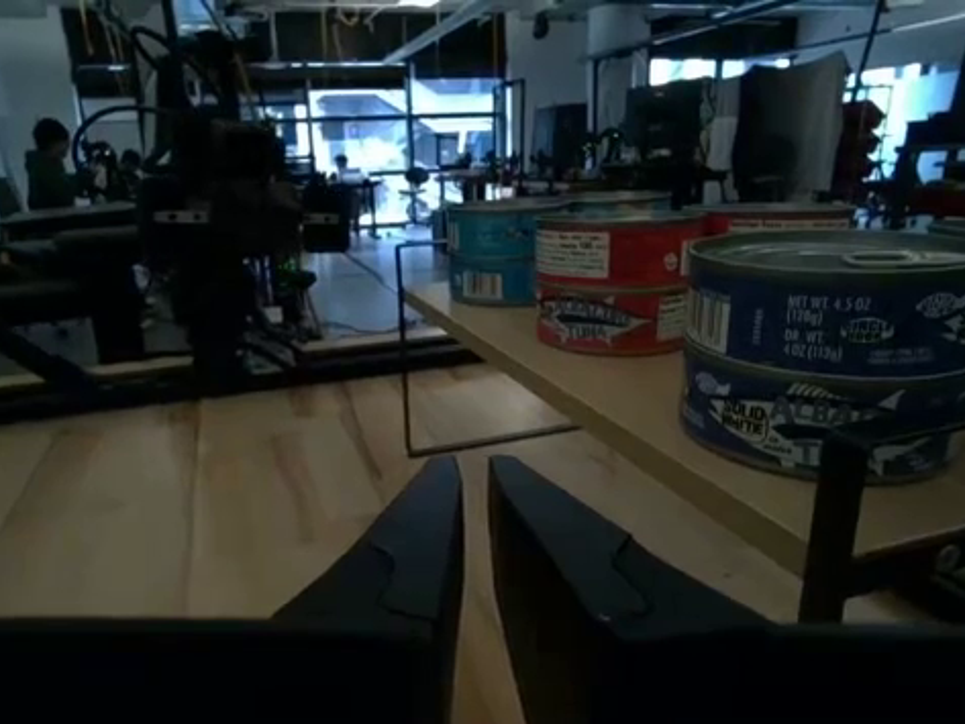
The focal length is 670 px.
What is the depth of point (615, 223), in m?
0.311
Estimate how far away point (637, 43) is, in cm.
436.3
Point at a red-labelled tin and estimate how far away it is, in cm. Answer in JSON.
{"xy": [617, 251], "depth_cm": 31.4}
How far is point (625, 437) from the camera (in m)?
0.241
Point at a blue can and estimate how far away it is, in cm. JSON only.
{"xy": [762, 415], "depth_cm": 19.6}
